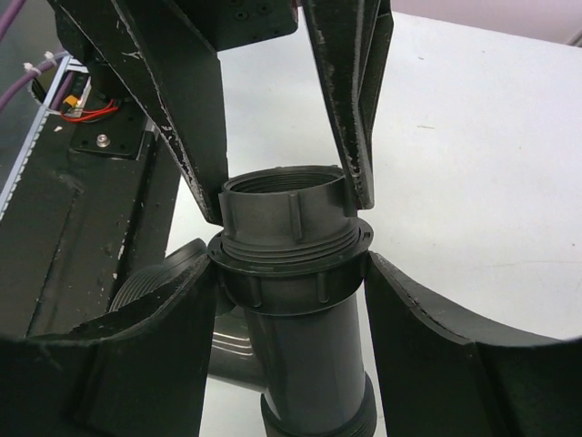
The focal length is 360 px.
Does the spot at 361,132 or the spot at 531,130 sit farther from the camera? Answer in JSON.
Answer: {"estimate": "spot at 531,130"}
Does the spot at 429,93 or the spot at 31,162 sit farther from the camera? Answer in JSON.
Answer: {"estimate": "spot at 429,93"}
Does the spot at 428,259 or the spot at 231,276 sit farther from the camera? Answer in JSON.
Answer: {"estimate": "spot at 428,259"}
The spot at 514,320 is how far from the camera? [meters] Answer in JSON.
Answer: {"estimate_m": 0.398}
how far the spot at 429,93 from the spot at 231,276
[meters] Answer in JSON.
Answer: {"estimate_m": 0.505}
